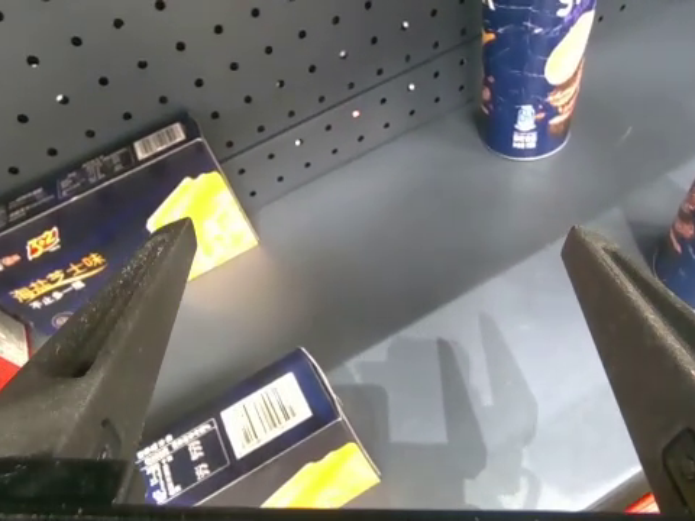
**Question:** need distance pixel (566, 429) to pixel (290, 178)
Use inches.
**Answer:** 10.3

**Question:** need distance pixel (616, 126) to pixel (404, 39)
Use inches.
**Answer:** 7.2

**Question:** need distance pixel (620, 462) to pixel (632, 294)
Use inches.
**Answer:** 7.7

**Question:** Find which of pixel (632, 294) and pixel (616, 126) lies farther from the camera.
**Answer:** pixel (616, 126)

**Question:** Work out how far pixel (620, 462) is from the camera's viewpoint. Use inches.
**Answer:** 9.5

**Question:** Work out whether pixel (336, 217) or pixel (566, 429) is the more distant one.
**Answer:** pixel (336, 217)

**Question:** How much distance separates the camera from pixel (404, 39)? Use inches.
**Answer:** 13.8

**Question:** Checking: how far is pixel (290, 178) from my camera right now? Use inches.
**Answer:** 15.2

